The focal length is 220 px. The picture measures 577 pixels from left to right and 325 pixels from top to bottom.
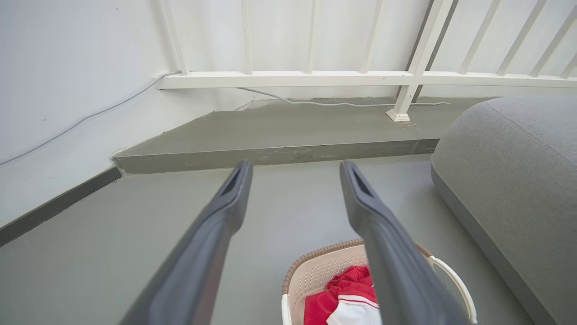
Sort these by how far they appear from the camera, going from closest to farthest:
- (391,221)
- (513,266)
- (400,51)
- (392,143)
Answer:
(391,221) → (513,266) → (392,143) → (400,51)

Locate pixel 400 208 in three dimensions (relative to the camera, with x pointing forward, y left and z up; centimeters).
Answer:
(65.0, -34.0, -15.9)

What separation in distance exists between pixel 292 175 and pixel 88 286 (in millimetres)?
576

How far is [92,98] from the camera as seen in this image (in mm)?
543

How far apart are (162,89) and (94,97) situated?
0.573 feet

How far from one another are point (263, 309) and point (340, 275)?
17.4cm

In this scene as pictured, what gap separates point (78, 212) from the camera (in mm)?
594

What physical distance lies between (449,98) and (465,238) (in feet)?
2.560

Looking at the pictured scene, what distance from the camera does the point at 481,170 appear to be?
0.479 meters

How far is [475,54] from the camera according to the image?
767 mm

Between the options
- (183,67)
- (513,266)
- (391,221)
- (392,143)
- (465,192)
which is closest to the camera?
(391,221)

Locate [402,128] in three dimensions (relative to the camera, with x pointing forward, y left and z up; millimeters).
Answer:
(846, -449, 103)

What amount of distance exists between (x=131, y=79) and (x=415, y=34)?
42.68 inches

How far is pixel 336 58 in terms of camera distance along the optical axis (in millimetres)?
951

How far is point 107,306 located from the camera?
435mm

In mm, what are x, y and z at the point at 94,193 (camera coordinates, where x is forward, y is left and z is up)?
(643, 580, -118)

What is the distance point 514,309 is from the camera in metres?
0.441

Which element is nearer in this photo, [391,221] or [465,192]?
[391,221]

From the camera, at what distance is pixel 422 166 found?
2.599ft

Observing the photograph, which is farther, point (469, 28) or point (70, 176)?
point (469, 28)

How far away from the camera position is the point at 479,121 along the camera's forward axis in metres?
0.499

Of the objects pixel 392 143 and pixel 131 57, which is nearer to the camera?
pixel 131 57

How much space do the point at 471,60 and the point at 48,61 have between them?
4.087ft
